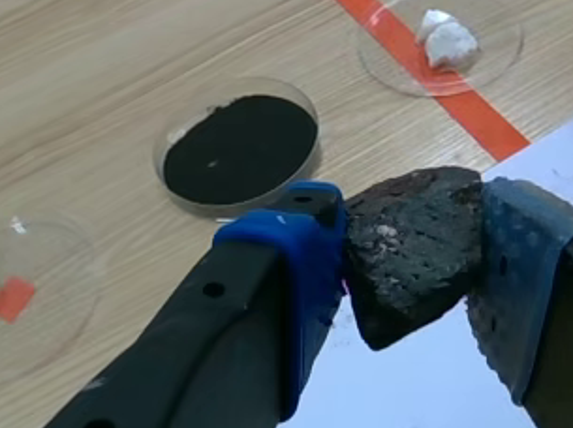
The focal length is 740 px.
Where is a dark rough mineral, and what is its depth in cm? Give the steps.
Position in the image: (412, 252)
Edge pixels: (344, 259), (481, 256)
Size in the image = sqrt((481 - 344)^2 + (259 - 256)^2) = 137 px
Real size ≈ 2.5 cm
Distance from the camera = focal length * real size / size in the image = 740 * 2.5 / 137 = 13.5 cm
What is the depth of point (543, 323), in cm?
11.5
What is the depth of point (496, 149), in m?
0.36
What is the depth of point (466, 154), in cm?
36.2
